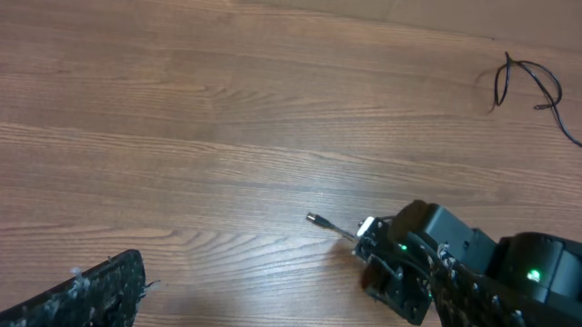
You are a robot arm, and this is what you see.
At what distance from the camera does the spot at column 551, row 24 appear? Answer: Roughly 72.8 centimeters.
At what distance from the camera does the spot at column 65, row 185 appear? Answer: Roughly 47.4 centimeters.
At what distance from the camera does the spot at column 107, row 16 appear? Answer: Roughly 61.3 centimeters.
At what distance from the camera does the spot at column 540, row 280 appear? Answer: Roughly 23.8 centimeters.
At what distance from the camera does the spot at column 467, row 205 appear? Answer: Roughly 56.7 centimeters.
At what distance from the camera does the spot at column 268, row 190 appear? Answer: Roughly 52.1 centimeters.
